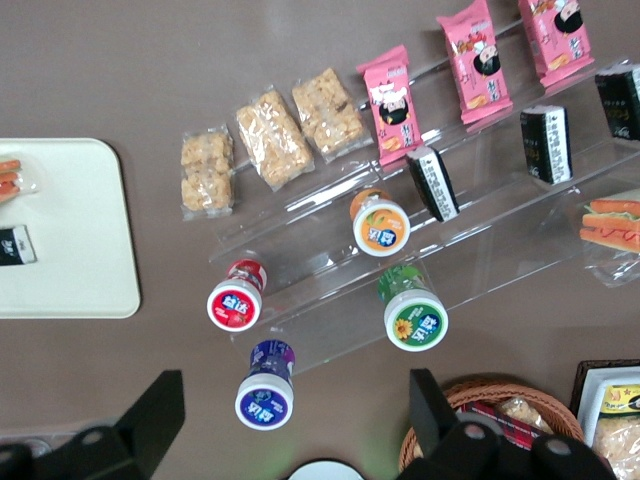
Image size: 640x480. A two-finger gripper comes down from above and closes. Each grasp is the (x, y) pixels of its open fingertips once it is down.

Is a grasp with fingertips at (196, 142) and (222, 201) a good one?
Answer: No

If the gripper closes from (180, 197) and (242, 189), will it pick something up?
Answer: Yes

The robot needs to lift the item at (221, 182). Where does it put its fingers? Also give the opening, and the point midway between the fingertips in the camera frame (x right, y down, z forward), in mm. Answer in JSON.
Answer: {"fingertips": [[178, 175], [241, 172]], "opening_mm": 83, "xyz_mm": [-149, -87, 501]}

